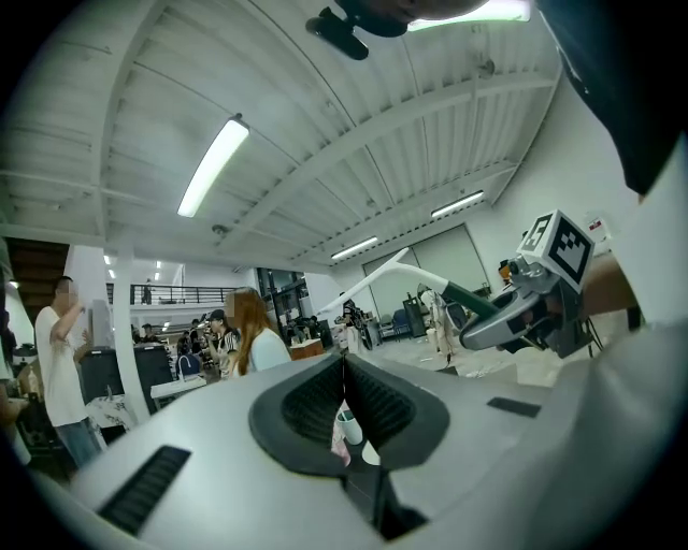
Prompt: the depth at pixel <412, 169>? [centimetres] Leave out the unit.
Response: 211.3

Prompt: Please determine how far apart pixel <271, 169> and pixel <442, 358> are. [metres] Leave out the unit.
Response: 3.702

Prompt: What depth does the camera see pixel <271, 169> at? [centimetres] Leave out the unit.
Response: 153.7

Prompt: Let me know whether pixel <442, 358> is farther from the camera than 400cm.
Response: No.

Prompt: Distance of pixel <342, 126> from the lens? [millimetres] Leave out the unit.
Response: 1275

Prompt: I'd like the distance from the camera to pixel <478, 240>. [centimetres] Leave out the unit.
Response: 385.3

